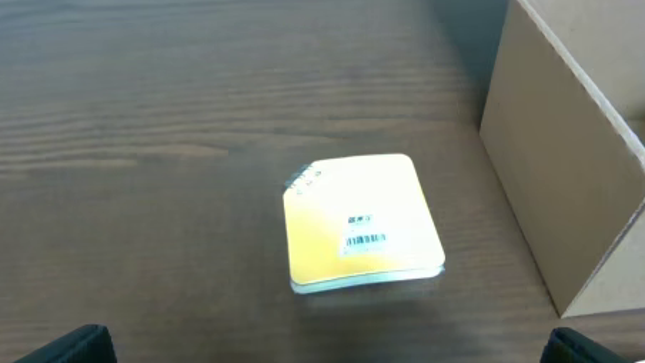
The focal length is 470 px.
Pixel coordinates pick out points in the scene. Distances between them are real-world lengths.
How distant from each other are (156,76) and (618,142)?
1.090 feet

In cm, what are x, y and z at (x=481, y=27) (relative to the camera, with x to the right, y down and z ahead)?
(13.8, -13.3, 40.4)

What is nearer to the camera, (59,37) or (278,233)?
(278,233)

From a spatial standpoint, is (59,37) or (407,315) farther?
(59,37)

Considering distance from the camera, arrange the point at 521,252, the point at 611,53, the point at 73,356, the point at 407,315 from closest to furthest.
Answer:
the point at 73,356
the point at 407,315
the point at 521,252
the point at 611,53

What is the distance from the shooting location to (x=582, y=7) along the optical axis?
0.252 meters

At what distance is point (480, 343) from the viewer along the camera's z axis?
21.9cm

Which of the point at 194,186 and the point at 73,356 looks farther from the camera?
the point at 194,186

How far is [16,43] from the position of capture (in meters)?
0.430

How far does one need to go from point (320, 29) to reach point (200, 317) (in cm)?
27.8

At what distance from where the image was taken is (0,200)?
0.978 ft

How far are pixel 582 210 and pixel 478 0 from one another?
0.302m

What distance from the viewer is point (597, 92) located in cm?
17.6

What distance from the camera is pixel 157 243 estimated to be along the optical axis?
0.882 feet

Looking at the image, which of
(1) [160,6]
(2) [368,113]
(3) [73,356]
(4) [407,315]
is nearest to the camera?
(3) [73,356]

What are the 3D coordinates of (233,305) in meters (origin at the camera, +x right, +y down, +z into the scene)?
(-0.046, 0.064, 0.240)

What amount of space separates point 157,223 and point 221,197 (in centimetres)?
4.1

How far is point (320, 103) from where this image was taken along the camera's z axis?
34.5 cm

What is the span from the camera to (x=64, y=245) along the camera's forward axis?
27.2cm

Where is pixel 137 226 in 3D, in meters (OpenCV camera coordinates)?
(-0.111, 0.027, 0.278)

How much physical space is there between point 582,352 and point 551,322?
163 millimetres

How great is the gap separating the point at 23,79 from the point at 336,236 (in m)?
0.319

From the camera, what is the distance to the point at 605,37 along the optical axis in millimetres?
268
